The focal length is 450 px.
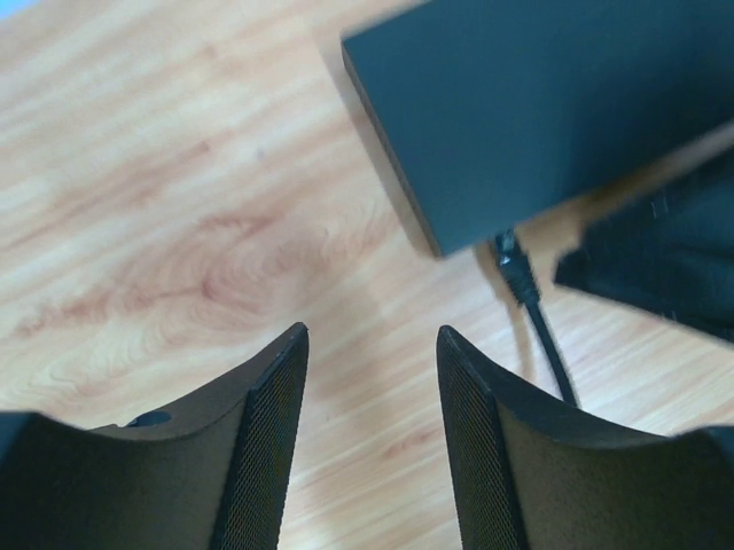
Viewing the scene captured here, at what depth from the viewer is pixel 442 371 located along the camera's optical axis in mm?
141

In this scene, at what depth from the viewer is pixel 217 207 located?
0.204m

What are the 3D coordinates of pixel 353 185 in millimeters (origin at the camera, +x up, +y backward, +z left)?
(43, -205, 10)

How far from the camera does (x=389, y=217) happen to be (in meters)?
0.205

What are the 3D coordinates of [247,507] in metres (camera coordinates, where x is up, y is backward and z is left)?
(-0.042, -0.081, 0.023)

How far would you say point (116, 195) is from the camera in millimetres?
203

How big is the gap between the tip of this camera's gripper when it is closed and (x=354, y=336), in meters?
0.058

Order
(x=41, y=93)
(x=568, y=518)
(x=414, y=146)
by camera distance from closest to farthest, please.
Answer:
(x=568, y=518), (x=414, y=146), (x=41, y=93)

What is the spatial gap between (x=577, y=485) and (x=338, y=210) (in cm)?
16.9

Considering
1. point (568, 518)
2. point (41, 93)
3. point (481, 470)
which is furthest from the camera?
point (41, 93)

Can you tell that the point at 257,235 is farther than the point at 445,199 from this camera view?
Yes

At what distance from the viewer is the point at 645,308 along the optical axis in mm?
146

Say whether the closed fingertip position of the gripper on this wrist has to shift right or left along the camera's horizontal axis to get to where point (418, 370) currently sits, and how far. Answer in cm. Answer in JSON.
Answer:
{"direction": "right", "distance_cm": 2.1}

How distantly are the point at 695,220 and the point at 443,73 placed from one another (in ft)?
0.346

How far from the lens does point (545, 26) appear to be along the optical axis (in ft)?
0.590

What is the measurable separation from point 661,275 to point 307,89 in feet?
0.529

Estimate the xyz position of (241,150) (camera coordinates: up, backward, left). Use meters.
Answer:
(0.058, -0.204, 0.061)

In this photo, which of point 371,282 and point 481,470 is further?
point 371,282

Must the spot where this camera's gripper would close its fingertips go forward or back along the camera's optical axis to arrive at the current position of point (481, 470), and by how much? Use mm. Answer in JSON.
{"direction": "back", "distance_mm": 59}

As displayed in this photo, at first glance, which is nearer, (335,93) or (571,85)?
(571,85)

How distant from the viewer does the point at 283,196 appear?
0.204 m

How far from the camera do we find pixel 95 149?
20.2cm

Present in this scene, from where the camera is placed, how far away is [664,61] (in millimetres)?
181

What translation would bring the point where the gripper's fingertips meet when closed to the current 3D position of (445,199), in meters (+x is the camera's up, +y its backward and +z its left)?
(0.052, -0.031, -0.030)

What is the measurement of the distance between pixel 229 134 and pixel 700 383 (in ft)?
0.815

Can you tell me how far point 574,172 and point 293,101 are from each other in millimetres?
126
